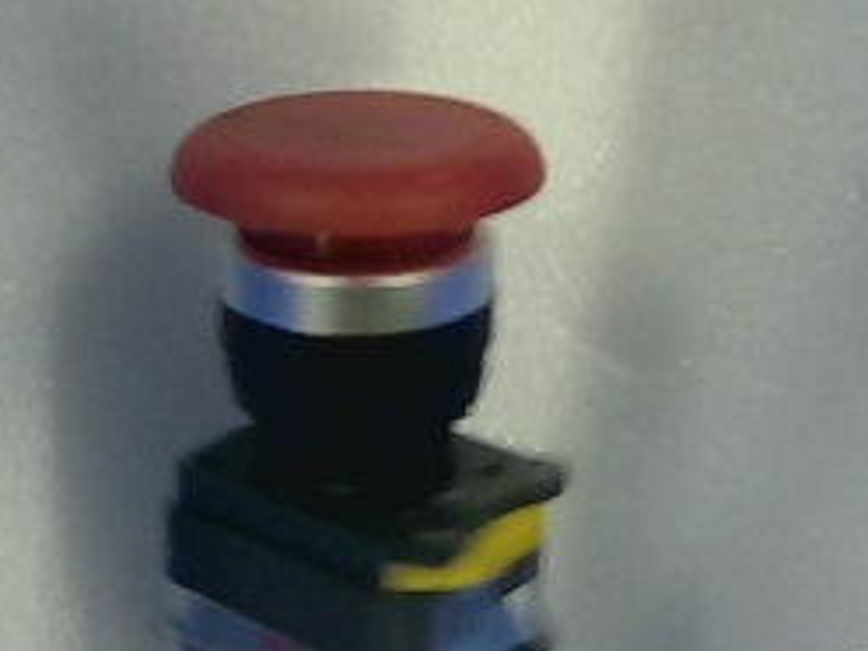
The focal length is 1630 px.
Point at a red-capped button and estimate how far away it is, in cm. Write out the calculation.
Location: (337, 183)
Edge pixels: (173, 182), (540, 182)
Span in the image = 540 - 173 = 367 px
Real span ≈ 3.8 cm
Depth = focal length × real span / span in the image = 1630 × 3.8 / 367 = 16.9 cm
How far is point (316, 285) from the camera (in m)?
0.16
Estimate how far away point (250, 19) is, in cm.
19.3
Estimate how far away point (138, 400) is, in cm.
20.4
